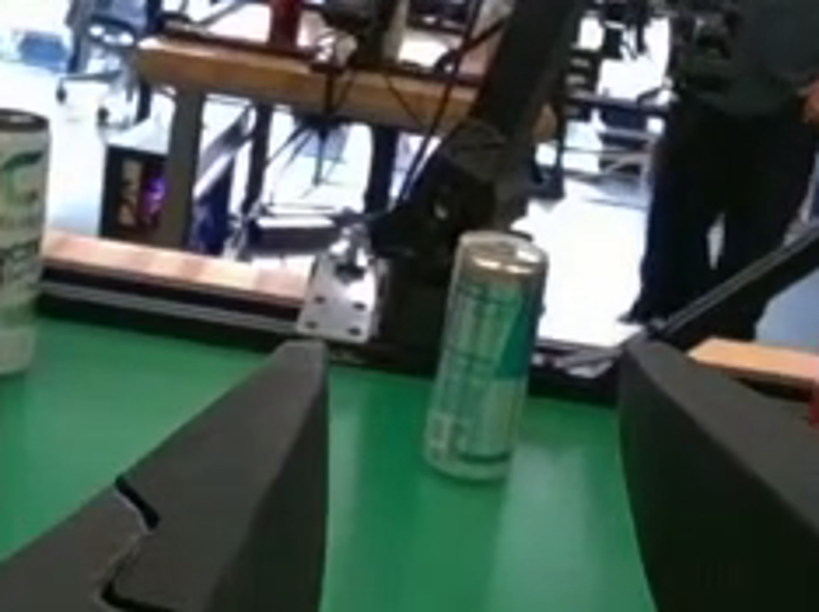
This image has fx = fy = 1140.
Query: teleop here, will the silver can @ <495, 295> fit between the pads at 70 mm open?
Result: Yes.
Query: How long is it, the silver can @ <495, 295>? I need it in millimeters.
Result: About 141 mm.
